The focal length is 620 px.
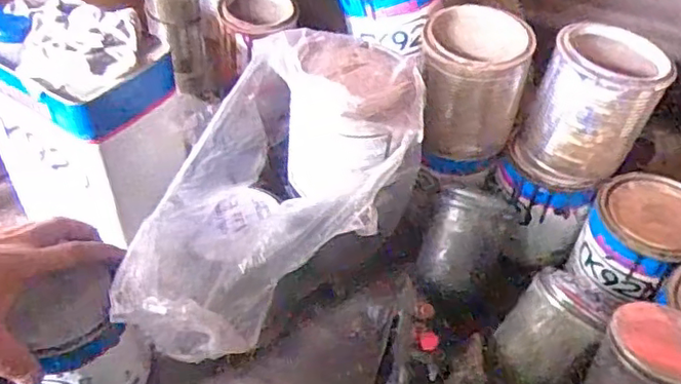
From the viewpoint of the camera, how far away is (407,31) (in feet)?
2.02

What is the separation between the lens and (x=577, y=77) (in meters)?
0.53

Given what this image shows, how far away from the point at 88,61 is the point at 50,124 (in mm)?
63

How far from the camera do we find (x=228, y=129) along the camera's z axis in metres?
0.55

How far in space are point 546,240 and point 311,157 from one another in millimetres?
274

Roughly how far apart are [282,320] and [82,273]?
217mm

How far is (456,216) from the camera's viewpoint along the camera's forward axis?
1.909 ft

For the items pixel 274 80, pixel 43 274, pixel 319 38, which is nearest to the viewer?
pixel 43 274

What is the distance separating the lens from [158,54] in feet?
1.68

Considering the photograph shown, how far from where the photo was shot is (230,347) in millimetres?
425

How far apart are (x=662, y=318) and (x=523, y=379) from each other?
11.8 cm

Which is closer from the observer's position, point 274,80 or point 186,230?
point 186,230

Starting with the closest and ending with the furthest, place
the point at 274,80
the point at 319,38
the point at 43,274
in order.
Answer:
1. the point at 43,274
2. the point at 319,38
3. the point at 274,80

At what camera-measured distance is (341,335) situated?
2.038ft

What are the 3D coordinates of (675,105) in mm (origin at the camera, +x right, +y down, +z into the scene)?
(489, -127, 911)

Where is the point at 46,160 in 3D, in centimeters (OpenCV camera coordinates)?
(-25.9, -2.8, 54.9)

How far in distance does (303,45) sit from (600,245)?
0.33 m

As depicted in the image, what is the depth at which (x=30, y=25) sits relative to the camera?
0.52 m

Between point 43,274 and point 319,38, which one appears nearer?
point 43,274

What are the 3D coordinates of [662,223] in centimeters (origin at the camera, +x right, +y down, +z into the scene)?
(28.9, 2.8, 56.0)

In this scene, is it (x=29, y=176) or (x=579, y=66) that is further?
(x=29, y=176)

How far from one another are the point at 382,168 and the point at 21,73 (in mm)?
293

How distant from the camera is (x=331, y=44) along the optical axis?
1.717 feet
